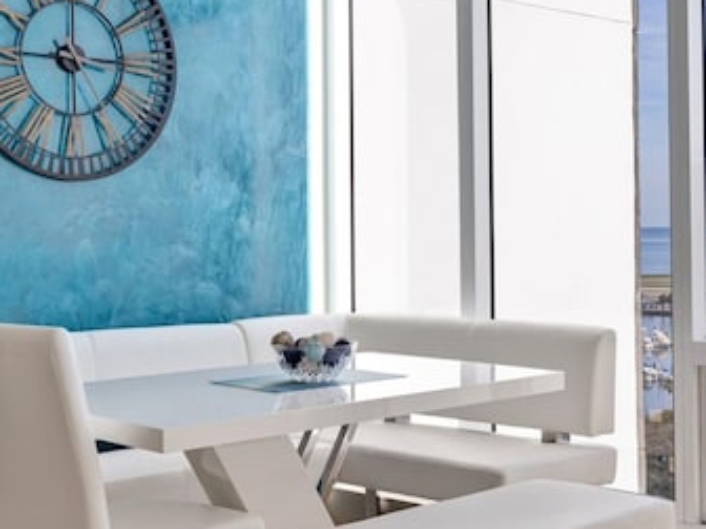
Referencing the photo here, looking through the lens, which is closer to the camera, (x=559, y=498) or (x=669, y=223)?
(x=559, y=498)

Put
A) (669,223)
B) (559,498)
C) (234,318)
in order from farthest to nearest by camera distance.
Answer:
(234,318)
(669,223)
(559,498)

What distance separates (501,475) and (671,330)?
827 millimetres

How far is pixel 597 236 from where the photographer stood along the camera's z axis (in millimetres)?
4564

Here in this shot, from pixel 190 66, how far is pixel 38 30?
65 cm

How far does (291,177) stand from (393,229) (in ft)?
1.61

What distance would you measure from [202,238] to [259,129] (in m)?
0.51

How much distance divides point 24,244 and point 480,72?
1.80 meters

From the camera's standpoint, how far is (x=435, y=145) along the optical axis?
5.13 metres

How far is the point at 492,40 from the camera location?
4835mm

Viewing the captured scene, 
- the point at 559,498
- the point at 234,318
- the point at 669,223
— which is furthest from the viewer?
the point at 234,318

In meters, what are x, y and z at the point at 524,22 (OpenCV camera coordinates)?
(0.67, -0.95, 4.79)

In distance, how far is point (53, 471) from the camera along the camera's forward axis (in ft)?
9.48

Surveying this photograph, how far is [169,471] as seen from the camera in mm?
3959

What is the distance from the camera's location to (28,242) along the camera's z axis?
435 centimetres

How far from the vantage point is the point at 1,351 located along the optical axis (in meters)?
2.95

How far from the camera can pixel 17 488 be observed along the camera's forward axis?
303 centimetres

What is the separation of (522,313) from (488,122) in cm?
76

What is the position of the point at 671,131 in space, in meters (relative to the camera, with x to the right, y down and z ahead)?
(1.06, -0.44, 4.03)

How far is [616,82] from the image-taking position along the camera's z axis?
4.39 meters

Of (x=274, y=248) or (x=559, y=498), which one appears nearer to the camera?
(x=559, y=498)

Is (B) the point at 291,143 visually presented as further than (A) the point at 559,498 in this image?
Yes

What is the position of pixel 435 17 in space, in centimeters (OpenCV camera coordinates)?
(34, -102, 509)
